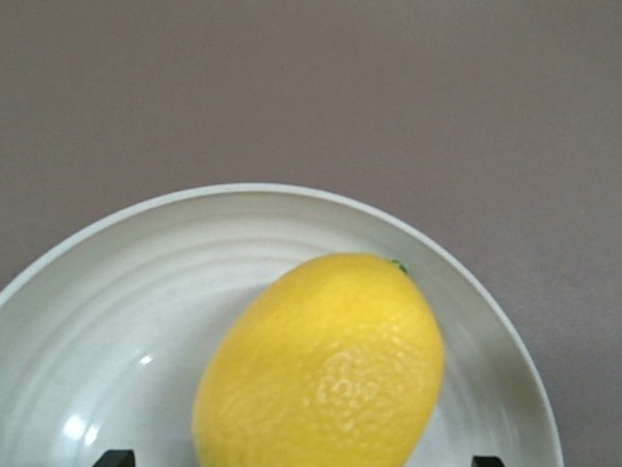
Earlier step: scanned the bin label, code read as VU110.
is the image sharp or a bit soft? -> a bit soft and grainy
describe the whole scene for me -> A yellow lemon with a small green spot near one end sits on an off-white plate with concentric ridges. The plate is on a plain grey-brown surface, and both are cut off by the bottom of the frame. Two dark tips, likely the gripper's, poke in at the bottom edge.
How much distance separates the camera from the lemon near (321, 387)? No need to be exact. -> approximately 13cm
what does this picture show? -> A lemon on a pale round plate resting on a plain brownish-grey surface, with two dark gripper tips at the bottom edge.
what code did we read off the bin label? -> VU110
How far from the camera would you say point (152, 357) is? No need to be exact. -> approximately 18cm
